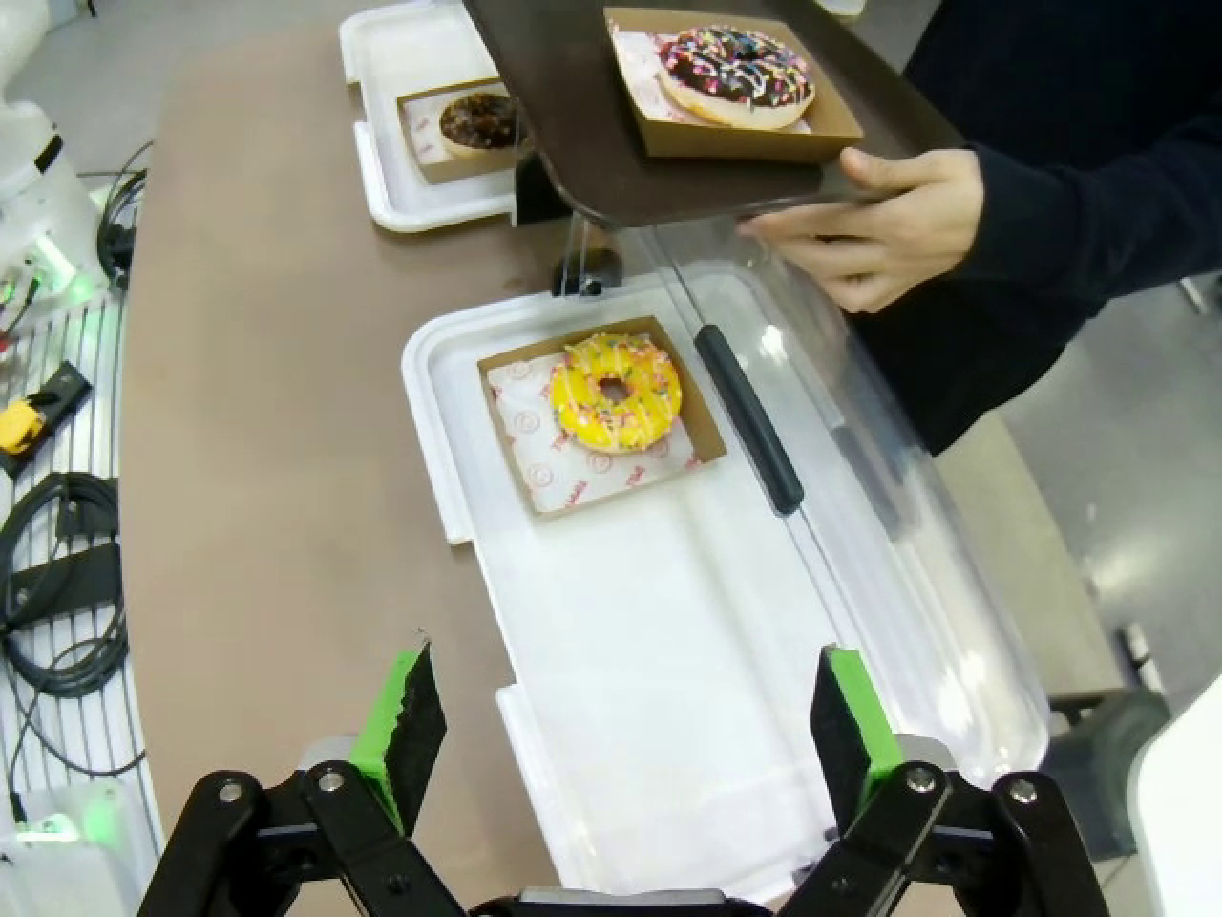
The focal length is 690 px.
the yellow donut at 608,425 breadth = 9 cm.
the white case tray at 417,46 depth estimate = 71 cm.
